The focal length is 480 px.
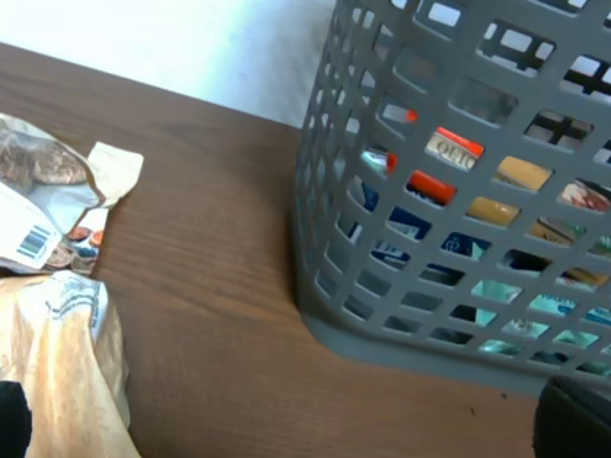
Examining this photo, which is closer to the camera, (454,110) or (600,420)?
(600,420)

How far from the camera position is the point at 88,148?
16.34 inches

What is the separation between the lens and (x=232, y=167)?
483mm

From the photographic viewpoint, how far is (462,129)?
210 mm

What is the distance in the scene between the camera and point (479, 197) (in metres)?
0.24

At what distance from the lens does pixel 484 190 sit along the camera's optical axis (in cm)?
22.5

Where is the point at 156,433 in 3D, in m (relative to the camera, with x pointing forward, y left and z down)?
(0.234, 0.077, 0.106)

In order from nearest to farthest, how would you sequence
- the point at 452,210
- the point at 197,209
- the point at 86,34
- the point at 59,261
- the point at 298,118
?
the point at 452,210 < the point at 59,261 < the point at 197,209 < the point at 86,34 < the point at 298,118

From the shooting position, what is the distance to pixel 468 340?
0.31 metres

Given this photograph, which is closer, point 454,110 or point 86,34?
point 454,110

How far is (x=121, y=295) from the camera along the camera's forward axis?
0.972 ft

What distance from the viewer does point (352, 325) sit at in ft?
0.98

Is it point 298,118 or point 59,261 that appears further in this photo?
point 298,118

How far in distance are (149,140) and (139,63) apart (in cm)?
15.4

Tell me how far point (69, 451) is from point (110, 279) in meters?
0.14

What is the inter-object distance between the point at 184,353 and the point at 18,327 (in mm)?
98

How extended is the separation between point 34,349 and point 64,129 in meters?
0.30

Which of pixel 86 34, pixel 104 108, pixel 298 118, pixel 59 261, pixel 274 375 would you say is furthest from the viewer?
pixel 298 118

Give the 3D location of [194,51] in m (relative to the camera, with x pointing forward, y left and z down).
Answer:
(0.557, 0.133, -0.210)

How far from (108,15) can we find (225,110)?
169mm

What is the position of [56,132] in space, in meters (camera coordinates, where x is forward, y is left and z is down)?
(0.418, 0.231, -0.090)

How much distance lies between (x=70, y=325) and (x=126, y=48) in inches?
17.58

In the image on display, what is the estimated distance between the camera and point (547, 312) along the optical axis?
28.5 centimetres
